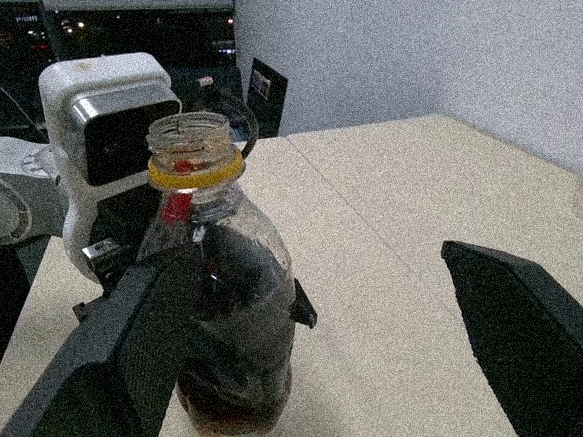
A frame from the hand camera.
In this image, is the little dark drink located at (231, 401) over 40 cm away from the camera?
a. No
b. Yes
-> a
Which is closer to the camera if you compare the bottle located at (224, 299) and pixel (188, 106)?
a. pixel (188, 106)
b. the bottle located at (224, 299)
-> b
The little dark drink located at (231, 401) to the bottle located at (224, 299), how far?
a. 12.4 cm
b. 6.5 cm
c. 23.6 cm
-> b
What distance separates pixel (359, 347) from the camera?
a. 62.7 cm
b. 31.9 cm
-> b
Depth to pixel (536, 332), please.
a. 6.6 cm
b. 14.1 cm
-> a
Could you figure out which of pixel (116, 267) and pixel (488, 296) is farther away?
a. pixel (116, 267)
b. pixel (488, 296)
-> a
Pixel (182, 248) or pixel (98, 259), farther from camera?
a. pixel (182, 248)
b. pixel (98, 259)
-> b
